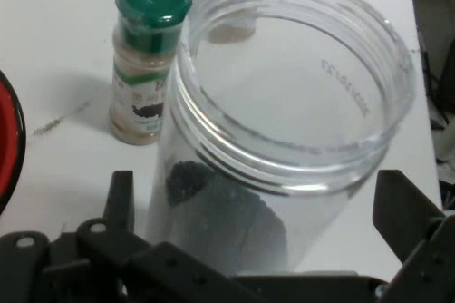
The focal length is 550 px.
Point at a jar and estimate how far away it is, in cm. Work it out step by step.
Position in the image: (256, 179)
Edge pixels: (168, 94), (379, 162)
Size in the image = sqrt((379 - 168)**2 + (162 - 94)**2) = 222 px
True size ~ 5.7 cm
Distance from the camera = focal length * true size / size in the image = 550 * 5.7 / 222 = 14.1 cm
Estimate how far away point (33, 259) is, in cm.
12.1
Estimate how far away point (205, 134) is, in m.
0.138
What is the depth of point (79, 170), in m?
0.320
